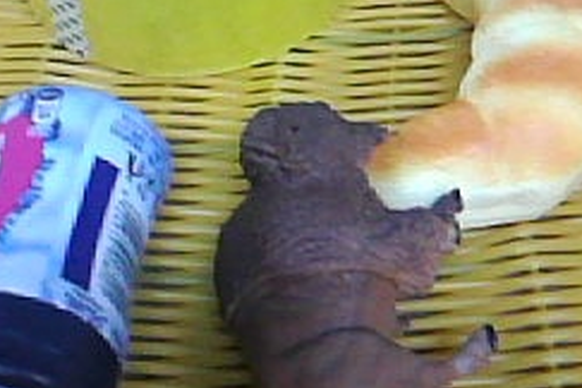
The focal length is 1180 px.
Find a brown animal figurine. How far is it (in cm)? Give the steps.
Position in the image: (314, 257)
Edges: (227, 324), (436, 269)
Size in pixels = √((436 - 227)² + (324 - 269)²) = 216 px
Actual size ≈ 5.1 cm
Distance from the camera = focal length · actual size / size in pixels = 1180 · 5.1 / 216 = 27.9 cm
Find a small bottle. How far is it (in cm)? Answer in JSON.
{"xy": [75, 168], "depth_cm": 26.8}
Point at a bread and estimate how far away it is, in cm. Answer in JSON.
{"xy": [559, 80], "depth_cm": 29.9}
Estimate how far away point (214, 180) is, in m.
0.326
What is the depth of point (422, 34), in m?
0.364
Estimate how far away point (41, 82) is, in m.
0.350
